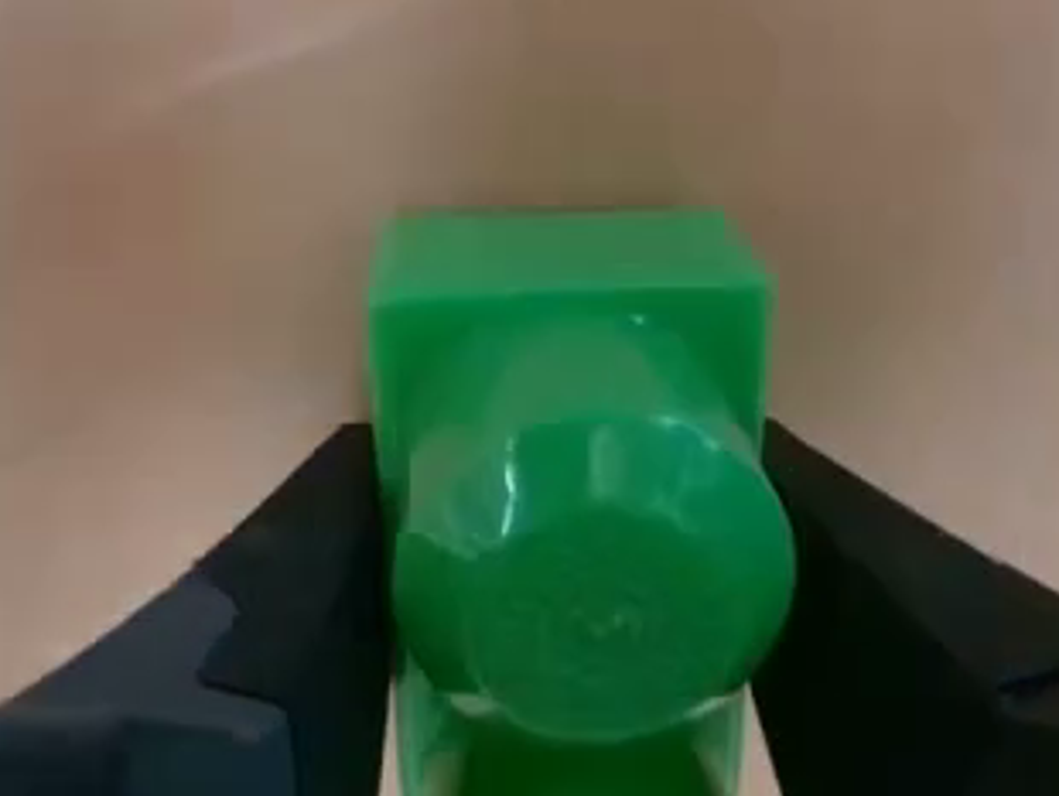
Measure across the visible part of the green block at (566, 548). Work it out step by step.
True size ≈ 2.7 cm
Endpoints: (387, 548), (794, 548)
Apparent size = 794 - 387 = 407 px
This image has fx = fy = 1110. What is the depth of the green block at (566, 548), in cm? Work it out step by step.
Depth = focal length · true size / apparent size = 1110 · 2.7 / 407 = 7.4 cm
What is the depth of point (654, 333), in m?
0.088
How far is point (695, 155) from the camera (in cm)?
11.6
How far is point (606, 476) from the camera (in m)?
0.070
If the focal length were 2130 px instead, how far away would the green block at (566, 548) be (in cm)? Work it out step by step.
Depth = focal length · true size / apparent size = 2130 · 2.7 / 407 = 14.1 cm
